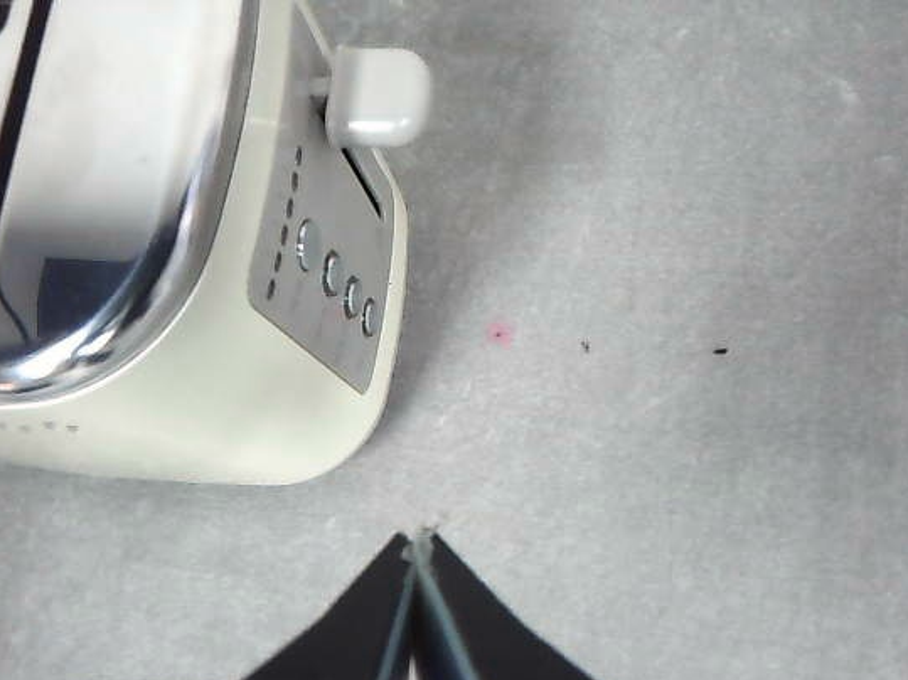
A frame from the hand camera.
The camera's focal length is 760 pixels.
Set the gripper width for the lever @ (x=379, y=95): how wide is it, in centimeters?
2.9 centimetres.
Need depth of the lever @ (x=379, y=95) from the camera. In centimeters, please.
21.2 centimetres.
